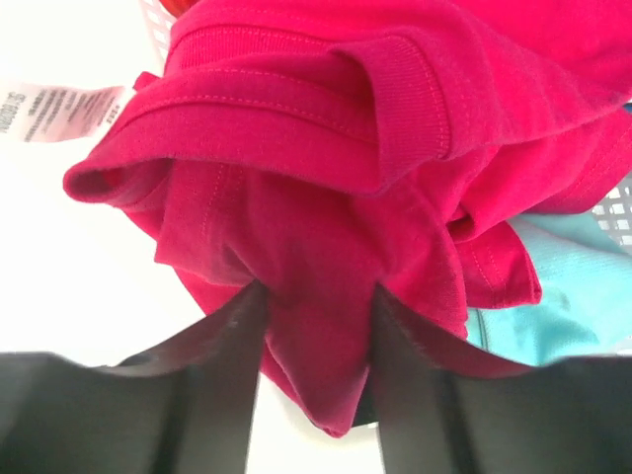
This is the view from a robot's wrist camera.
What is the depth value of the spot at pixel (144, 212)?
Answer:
0.138 meters
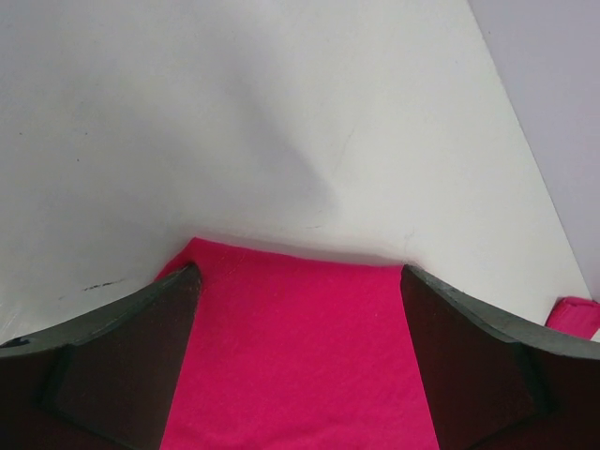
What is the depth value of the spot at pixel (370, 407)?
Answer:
0.252 meters
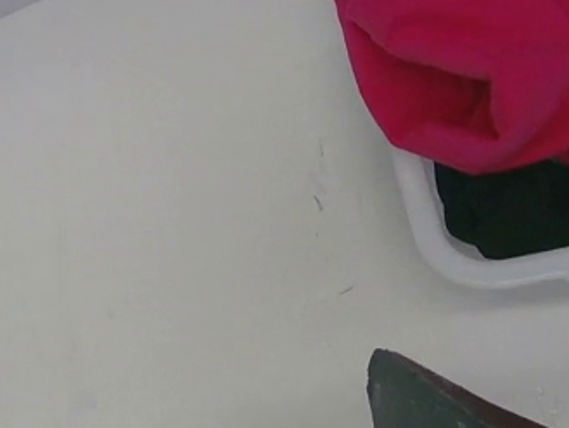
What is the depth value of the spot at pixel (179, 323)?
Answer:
0.492 meters
